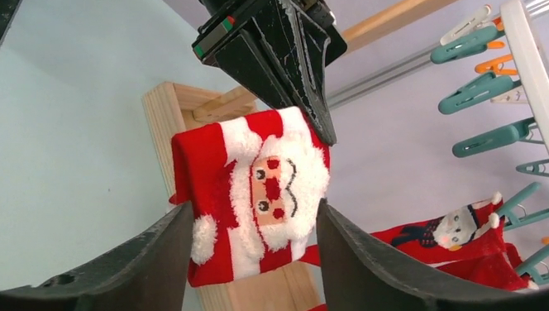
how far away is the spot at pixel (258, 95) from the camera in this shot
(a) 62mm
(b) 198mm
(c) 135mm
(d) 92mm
(b)

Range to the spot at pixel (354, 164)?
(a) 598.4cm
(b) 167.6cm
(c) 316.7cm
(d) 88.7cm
(d)

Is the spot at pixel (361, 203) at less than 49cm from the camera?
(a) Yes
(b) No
(b)

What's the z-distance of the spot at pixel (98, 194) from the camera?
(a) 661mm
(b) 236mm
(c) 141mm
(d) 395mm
(d)

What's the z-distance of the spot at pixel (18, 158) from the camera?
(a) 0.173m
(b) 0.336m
(b)

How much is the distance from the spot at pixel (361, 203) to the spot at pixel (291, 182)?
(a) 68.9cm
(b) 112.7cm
(a)

